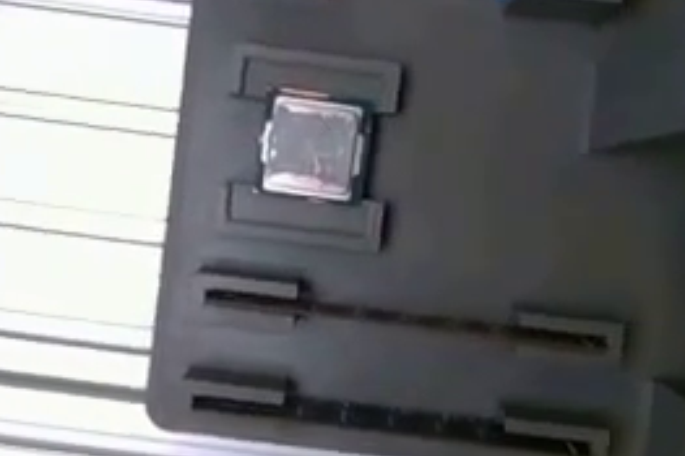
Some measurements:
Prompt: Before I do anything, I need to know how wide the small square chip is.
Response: Around 1.4 inches, I'd say.

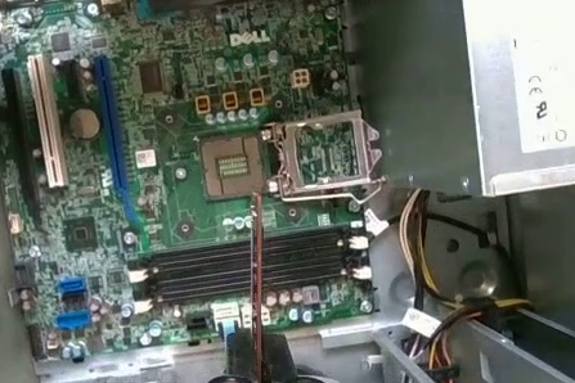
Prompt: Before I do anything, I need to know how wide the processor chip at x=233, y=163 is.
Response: Around 1.6 inches, I'd say.

